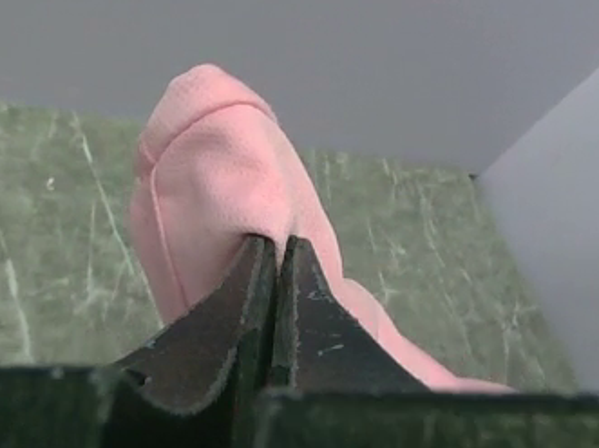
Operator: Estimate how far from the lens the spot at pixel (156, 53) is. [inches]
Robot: 26 in.
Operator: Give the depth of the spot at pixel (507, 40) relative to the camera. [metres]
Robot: 0.79 m.
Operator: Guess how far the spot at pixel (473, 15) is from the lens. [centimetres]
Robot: 74 cm.
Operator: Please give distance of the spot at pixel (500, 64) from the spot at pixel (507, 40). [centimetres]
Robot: 4 cm.
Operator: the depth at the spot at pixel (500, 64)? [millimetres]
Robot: 822 mm.
